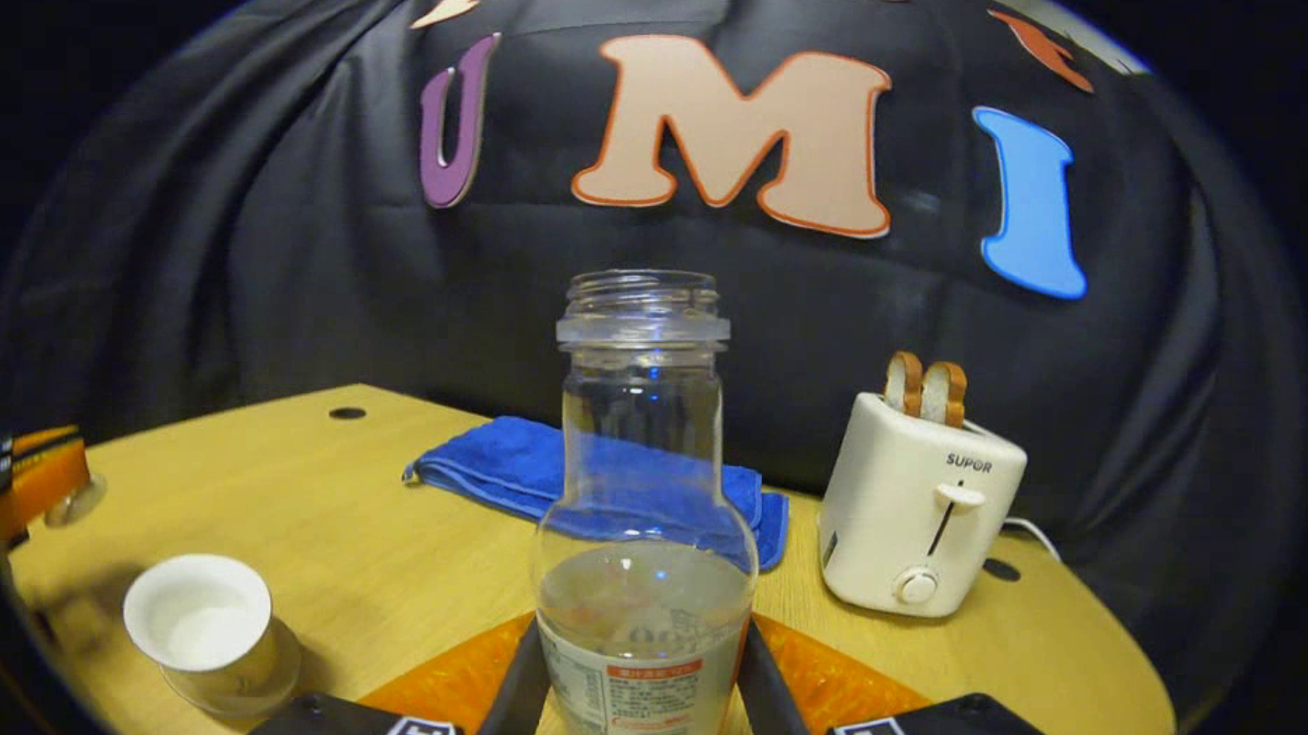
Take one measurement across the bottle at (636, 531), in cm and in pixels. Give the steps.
Actual size ≈ 5.2 cm
Edge pixels: (537, 531), (749, 531)
Size in the image = 749 − 537 = 212 px
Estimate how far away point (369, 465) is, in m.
0.423
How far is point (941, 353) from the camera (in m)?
0.429
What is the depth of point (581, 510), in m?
0.100
